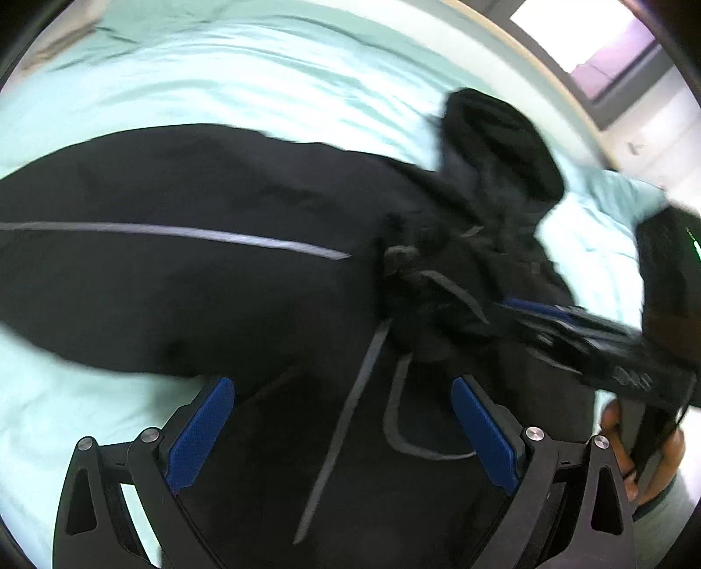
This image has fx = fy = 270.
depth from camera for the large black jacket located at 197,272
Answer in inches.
5.6 in
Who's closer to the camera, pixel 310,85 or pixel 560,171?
Pixel 310,85
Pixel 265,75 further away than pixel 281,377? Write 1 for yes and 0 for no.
1
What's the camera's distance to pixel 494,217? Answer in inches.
11.5 in
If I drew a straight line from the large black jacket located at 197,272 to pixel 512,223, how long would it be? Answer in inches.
14.2 in
